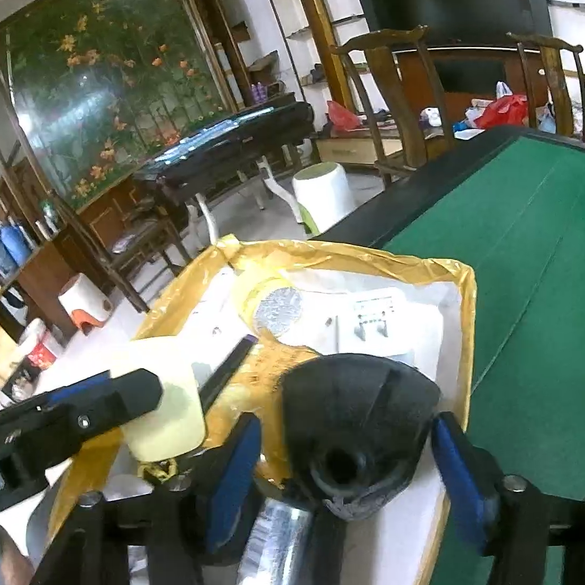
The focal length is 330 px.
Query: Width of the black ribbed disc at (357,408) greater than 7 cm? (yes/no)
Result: No
